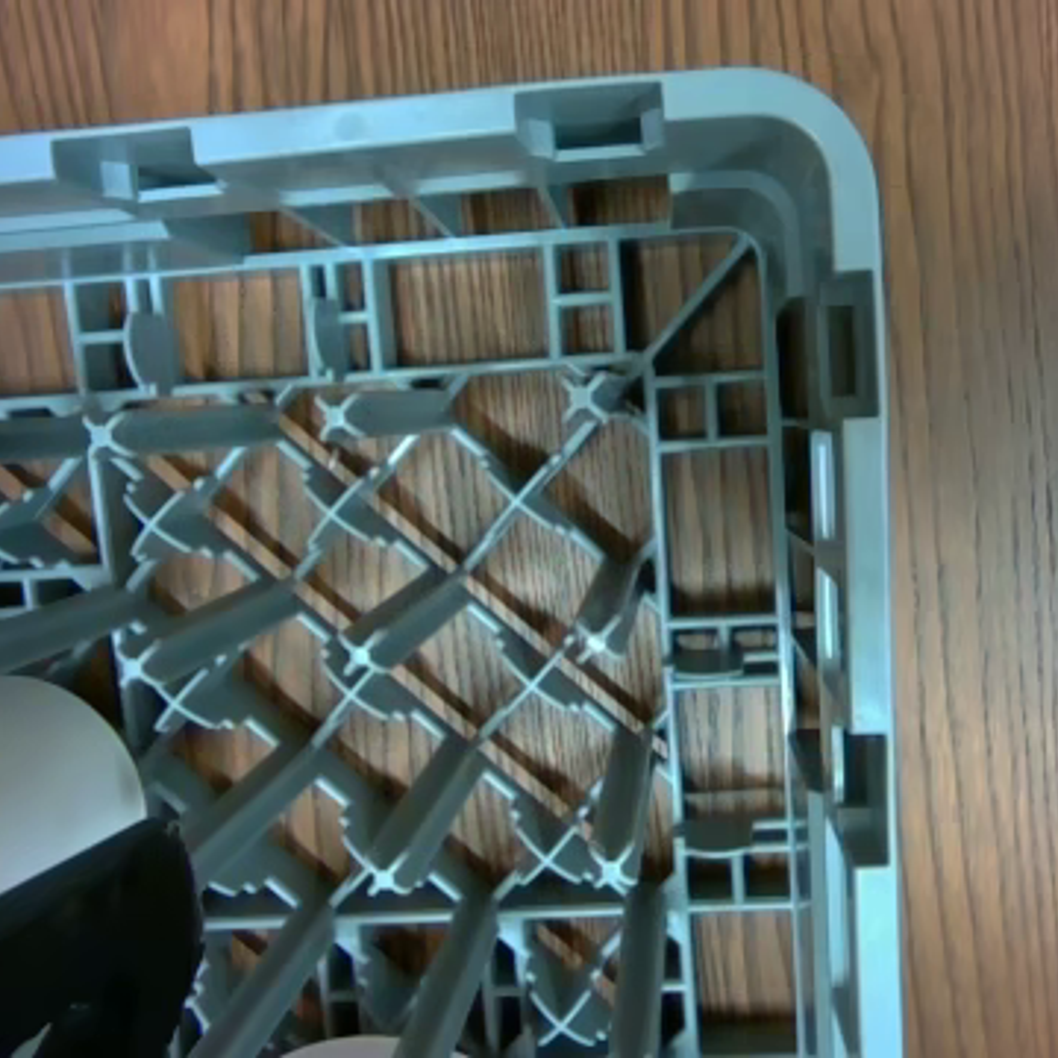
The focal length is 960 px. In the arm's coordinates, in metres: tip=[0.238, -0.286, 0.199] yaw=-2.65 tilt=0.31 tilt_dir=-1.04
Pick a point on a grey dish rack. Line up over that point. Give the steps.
Grey dish rack: at (89, 218)
Spot straight below the gripper: (657, 561)
Offset right in the image ≈ -0.139 m
Offset up in the image ≈ 0.092 m
Image right, in the arm's axes = (cos(yaw), sin(yaw)) = (cos(-2.65), sin(-2.65)) = (-0.882, -0.472)
Image up, in the arm's axes = (-sin(yaw), cos(yaw)) = (0.472, -0.882)
Move = offset right · image right + offset up · image up = -0.139 · (-0.882, -0.472) + 0.092 · (0.472, -0.882) = (0.166, -0.016) m
Goal = tip + move = (0.238, -0.286) + (0.166, -0.016) = (0.404, -0.302) m
Length of the move = √(0.166² + (-0.016)²) = 0.167 m
Lined up to begin with (within 0.02 m)? 0.167 ≥ 0.02, so no
